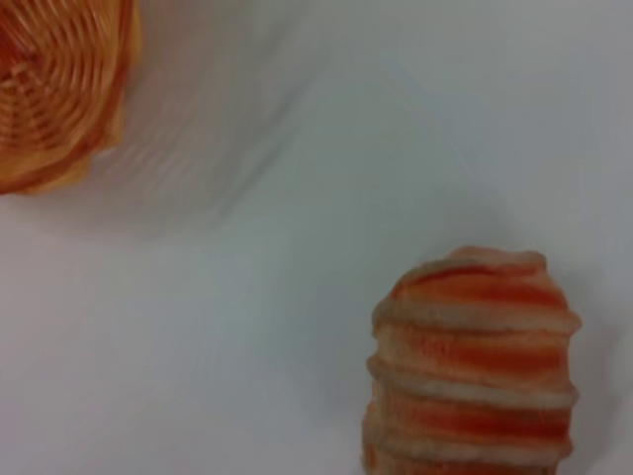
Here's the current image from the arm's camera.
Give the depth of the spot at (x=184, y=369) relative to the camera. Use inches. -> about 8.4 inches
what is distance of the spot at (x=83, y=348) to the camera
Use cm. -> about 21.7 centimetres
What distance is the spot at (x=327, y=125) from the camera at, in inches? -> about 8.8 inches
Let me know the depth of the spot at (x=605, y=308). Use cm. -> about 20.3 centimetres
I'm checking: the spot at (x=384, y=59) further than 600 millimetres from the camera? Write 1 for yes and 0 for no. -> 0
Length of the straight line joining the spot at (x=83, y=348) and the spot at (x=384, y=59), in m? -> about 0.153 metres
